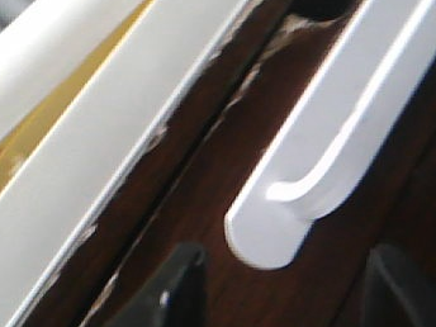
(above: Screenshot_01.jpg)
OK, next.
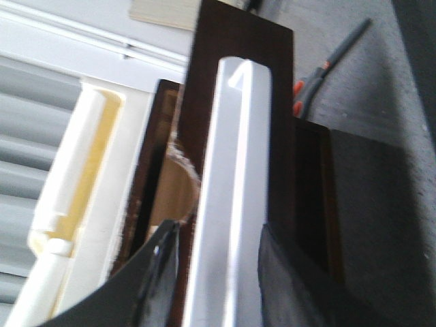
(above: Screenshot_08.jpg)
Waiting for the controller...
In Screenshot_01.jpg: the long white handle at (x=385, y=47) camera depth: 21.2 centimetres
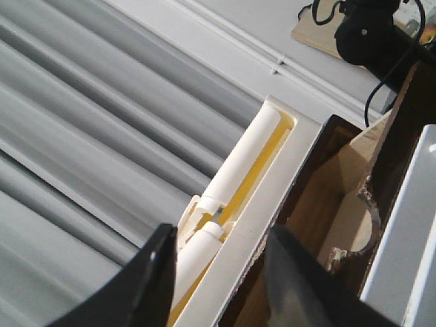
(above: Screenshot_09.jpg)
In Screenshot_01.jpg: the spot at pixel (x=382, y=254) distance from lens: 11.0 centimetres
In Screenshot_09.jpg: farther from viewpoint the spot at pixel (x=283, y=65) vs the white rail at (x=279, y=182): the spot at pixel (x=283, y=65)
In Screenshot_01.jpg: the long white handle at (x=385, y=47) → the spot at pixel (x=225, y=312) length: 10.6 centimetres
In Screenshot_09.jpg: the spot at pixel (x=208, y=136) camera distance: 102.4 centimetres
